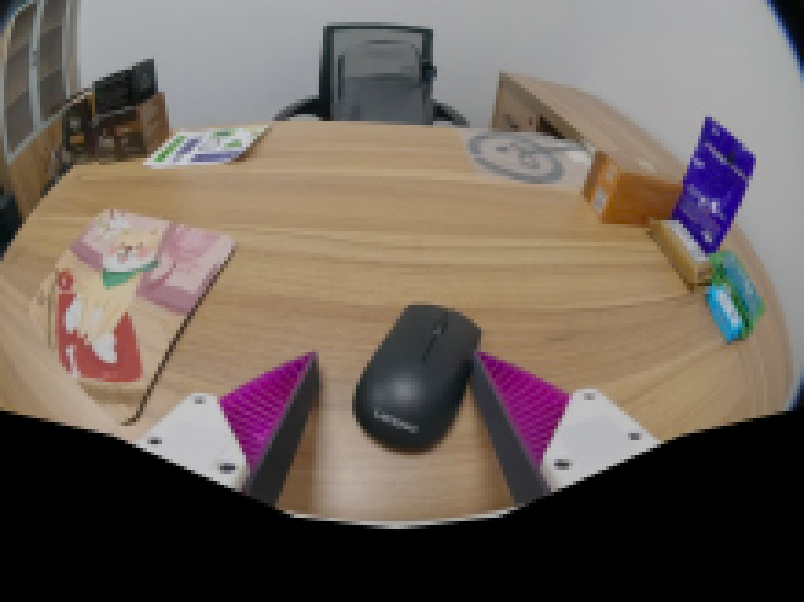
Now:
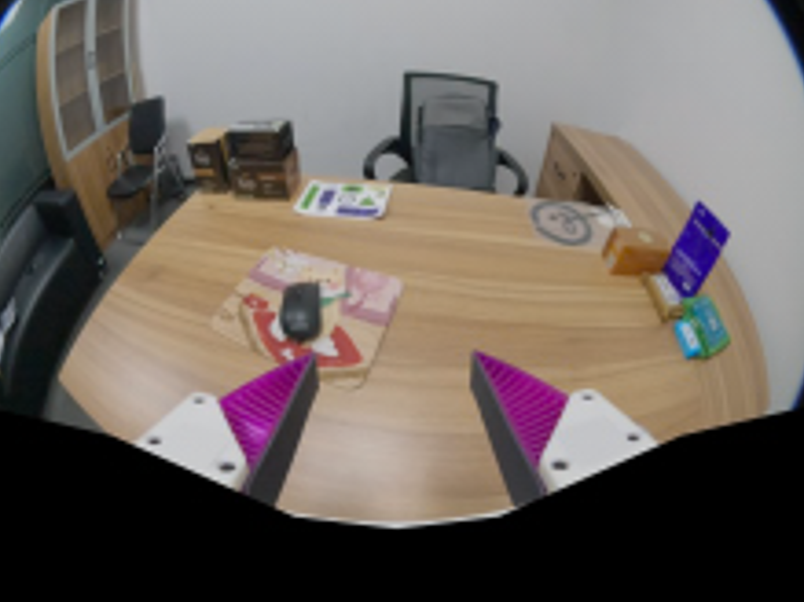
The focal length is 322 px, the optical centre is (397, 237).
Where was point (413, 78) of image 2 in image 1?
[334, 31]
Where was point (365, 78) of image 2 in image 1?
[289, 43]
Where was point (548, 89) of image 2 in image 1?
[496, 44]
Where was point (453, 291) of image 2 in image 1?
[319, 253]
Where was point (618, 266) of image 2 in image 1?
[611, 208]
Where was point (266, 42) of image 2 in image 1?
[189, 17]
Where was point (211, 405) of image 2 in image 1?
on the gripper
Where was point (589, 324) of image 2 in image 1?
[583, 303]
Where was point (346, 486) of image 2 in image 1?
out of view
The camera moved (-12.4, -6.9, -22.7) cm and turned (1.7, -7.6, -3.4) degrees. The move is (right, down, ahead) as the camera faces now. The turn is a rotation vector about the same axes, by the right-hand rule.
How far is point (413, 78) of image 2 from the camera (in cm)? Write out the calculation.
Same point in image 1: (334, 31)
Lens distortion: too large to triangulate
Depth ≈ 129.5 cm
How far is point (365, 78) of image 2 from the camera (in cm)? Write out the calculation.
Same point in image 1: (289, 43)
Lens distortion: too large to triangulate
Depth ≈ 164.7 cm
